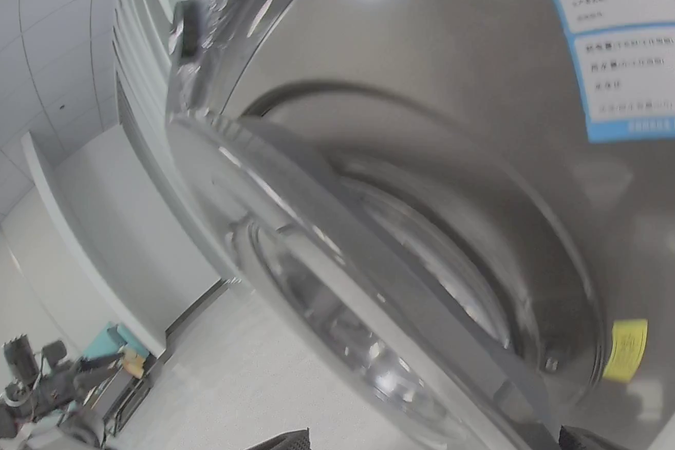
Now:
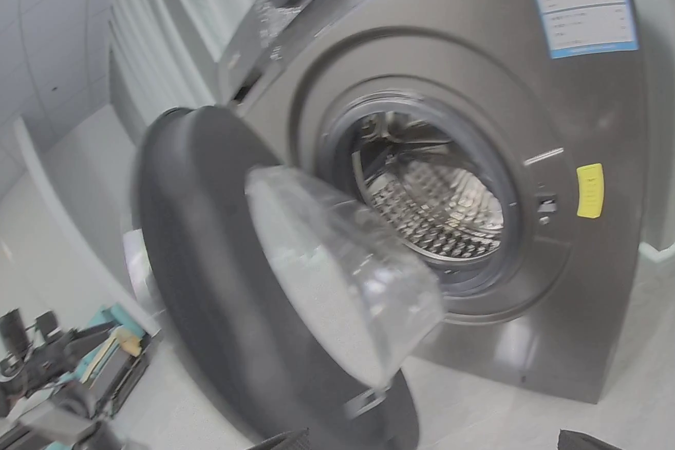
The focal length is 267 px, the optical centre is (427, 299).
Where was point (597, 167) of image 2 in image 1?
[641, 325]
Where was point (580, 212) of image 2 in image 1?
[608, 371]
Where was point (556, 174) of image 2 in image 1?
[576, 321]
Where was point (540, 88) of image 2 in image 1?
[565, 195]
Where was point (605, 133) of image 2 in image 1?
[668, 282]
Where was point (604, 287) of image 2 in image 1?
[622, 433]
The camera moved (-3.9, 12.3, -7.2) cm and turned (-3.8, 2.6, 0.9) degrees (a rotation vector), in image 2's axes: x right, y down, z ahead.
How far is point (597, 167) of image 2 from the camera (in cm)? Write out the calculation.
In image 1: (641, 325)
Lens distortion: too large to triangulate
Depth ≈ 20.1 cm
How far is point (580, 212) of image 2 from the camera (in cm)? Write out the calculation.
In image 1: (608, 371)
Lens distortion: too large to triangulate
Depth ≈ 24.1 cm
